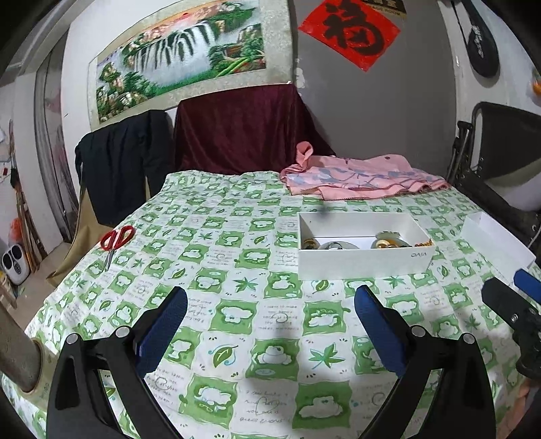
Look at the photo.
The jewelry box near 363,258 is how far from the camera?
222 millimetres

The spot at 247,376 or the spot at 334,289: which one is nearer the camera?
The spot at 247,376

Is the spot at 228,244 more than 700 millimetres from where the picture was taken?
No

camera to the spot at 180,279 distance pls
253 millimetres

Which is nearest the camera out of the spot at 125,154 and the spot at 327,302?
The spot at 327,302

